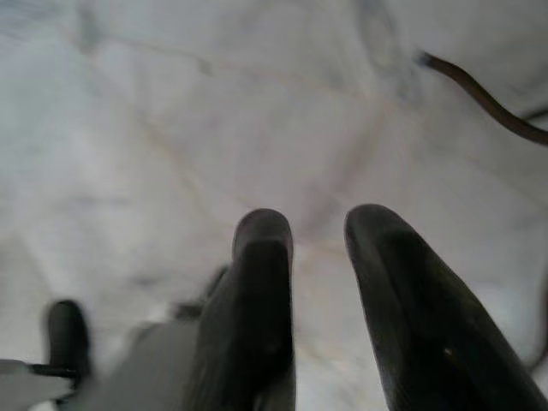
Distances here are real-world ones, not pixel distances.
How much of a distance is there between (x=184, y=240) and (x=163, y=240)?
0.131ft

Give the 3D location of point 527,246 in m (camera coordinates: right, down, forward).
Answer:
(0.603, 0.100, 0.812)

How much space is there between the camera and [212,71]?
67.4cm

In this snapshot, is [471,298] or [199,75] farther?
[199,75]

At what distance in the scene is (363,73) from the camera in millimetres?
672

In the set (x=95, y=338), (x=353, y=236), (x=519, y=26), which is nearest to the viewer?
(x=353, y=236)

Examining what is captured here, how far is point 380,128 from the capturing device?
2.194 feet

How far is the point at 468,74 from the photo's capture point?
747 millimetres

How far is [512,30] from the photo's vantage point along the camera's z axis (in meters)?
0.814

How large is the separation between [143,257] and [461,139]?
69.4 centimetres

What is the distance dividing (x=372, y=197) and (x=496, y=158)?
1.135 ft

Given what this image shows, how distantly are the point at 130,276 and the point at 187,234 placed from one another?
12.9cm

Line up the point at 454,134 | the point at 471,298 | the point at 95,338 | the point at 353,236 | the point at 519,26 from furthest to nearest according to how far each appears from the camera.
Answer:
the point at 519,26 > the point at 454,134 > the point at 95,338 > the point at 353,236 > the point at 471,298

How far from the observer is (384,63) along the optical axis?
2.232 ft

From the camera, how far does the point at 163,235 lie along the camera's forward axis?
0.642m

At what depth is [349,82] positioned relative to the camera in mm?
668

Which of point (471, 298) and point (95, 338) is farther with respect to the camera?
point (95, 338)

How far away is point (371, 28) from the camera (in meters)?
0.685

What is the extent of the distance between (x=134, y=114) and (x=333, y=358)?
23.51 inches

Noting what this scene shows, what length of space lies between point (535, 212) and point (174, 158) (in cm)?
84.3

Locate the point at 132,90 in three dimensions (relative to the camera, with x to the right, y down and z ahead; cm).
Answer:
(-27.5, -22.0, 66.3)

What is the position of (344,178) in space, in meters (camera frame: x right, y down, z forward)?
(0.135, -0.048, 0.658)

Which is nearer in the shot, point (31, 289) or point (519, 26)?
point (31, 289)
